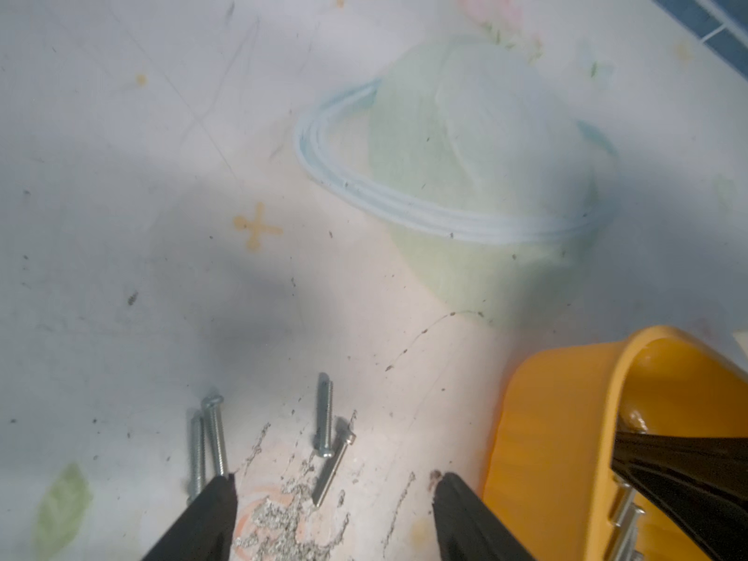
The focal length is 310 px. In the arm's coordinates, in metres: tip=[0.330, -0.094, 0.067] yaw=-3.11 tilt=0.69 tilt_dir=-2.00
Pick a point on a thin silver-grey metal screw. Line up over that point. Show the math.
Thin silver-grey metal screw: pixel (323, 484)
Spot straight below the gripper: (291, 430)
Gap right in the picture ≈ 0.016 m
Gap up in the picture ≈ -0.025 m
Picture right, in the arm's axes = (cos(yaw), sin(yaw)) = (cos(-3.11), sin(-3.11)) = (-1.000, -0.032)
Picture up, in the arm's axes = (-sin(yaw), cos(yaw)) = (0.032, -1.000)
Move = gap right × picture right + gap up × picture up = 0.016 × (-1.000, -0.032) + (-0.025) × (0.032, -1.000) = (-0.017, 0.024) m
Target = tip + move = (0.330, -0.094) + (-0.017, 0.024) = (0.313, -0.070) m
Length of the move = √((-0.017)² + 0.024²) = 0.029 m
Lined up before moving (within 0.02 m)? 0.029 ≥ 0.02, so no
